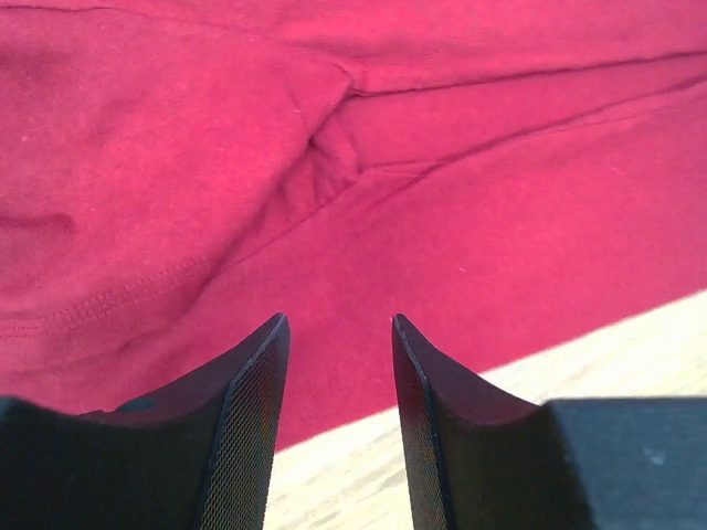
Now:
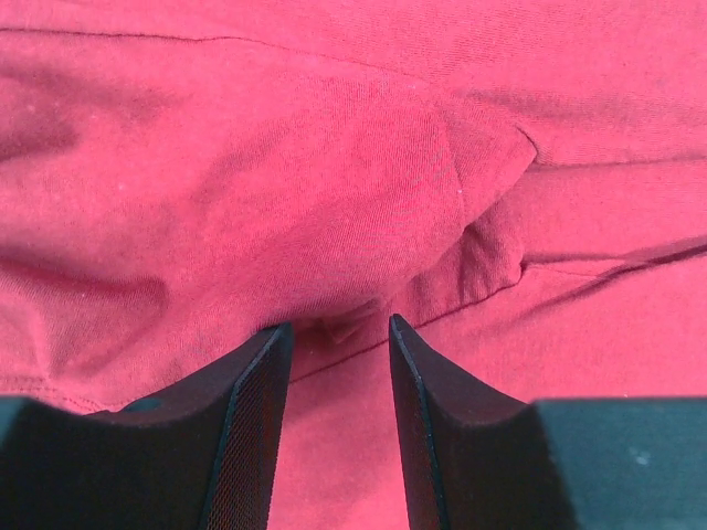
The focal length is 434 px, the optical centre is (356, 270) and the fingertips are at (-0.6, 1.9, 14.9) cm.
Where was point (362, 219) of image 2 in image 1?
[233, 146]
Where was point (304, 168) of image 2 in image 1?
[177, 109]
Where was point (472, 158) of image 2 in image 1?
[303, 88]
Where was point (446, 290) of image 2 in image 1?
[305, 198]
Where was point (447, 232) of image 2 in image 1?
[295, 145]
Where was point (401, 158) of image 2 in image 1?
[250, 94]
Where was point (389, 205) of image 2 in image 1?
[249, 131]
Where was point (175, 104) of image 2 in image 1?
[62, 60]
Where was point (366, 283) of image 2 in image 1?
[246, 194]
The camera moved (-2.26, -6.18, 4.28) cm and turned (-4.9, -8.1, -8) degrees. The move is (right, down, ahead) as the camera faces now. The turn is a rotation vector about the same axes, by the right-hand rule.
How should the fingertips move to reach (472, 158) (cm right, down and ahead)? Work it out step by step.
In image 1: (303, 88)
Lens distortion: small
Without the rotation = (303, 88) rotated by (4.9, 8.1, 8) degrees = (393, 42)
Shift in y = 42 - 158 = -116 px
Pixels from centre = 42 - 270 = -228 px
Depth = (focal length * move down - pixels from centre * move ahead) / shift = (434 * (-6.18) - (-228) * 4.28) / (-116) = (-2682.12 - (-975.84)) / (-116) = -1706.28 / (-116) = 14.7 cm
Right of the camera = (x - centre x) * depth / focal length = (472 - 356) * 14.7 / 434 = 3.9 cm
Down from the camera = (y - centre y) * depth / focal length = (158 - 270) * 14.7 / 434 = -3.8 cm
Offset = (right, down, depth) - fingertips = (3.9, -3.8, 14.7) - (-0.6, 1.9, 14.9) = (4.5, -5.7, -0.2) cm
Is that point where the fingertips would close? no
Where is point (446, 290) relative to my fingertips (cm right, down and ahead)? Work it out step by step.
In image 1: (305, 198)
Lens distortion: small
Without the rotation = (305, 198) rotated by (4.9, 8.1, 8) degrees = (379, 158)
Shift in y = 158 - 290 = -132 px
Pixels from centre = 158 - 270 = -112 px
Depth = (focal length * move down - pixels from centre * move ahead) / shift = (434 * (-6.18) - (-112) * 4.28) / (-132) = (-2682.12 - (-479.36)) / (-132) = -2202.76 / (-132) = 16.7 cm
Right of the camera = (x - centre x) * depth / focal length = (446 - 356) * 16.7 / 434 = 3.5 cm
Down from the camera = (y - centre y) * depth / focal length = (290 - 270) * 16.7 / 434 = 0.8 cm
Offset = (right, down, depth) - fingertips = (3.5, 0.8, 16.7) - (-0.6, 1.9, 14.9) = (4.1, -1.1, 1.8) cm
Is that point where the fingertips would close? no
